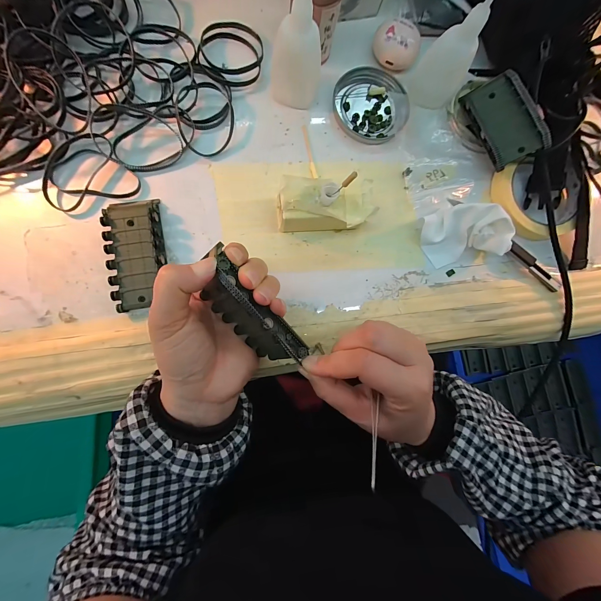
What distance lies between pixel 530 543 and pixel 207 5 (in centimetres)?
59.8

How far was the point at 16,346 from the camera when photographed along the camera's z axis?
0.213m

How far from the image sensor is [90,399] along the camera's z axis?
220mm

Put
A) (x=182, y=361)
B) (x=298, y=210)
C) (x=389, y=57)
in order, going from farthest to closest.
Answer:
1. (x=389, y=57)
2. (x=298, y=210)
3. (x=182, y=361)

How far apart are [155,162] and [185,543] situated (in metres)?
0.346

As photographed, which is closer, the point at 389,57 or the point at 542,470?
the point at 542,470

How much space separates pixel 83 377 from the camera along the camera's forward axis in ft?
0.709

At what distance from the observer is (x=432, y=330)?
26.3 centimetres

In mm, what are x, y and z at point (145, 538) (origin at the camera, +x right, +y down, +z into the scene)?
(-126, 193, 216)

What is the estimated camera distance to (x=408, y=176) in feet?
0.885

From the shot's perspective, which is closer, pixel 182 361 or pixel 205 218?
pixel 182 361

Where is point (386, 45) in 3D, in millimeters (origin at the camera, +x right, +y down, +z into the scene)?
(87, -258, 271)

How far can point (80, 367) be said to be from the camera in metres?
0.215

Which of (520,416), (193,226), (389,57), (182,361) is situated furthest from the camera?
(520,416)

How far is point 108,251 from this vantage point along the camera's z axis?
0.222 meters

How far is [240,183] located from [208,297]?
0.124 metres

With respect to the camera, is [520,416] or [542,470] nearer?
[542,470]

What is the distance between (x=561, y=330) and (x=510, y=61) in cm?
27.7

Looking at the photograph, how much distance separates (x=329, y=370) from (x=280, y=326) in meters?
0.046

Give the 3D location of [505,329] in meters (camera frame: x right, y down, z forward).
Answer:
(0.208, 0.030, 0.271)

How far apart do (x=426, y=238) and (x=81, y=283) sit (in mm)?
318

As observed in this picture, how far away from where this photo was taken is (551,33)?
0.245 meters

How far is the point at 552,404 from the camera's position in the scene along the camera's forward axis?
23.00 inches
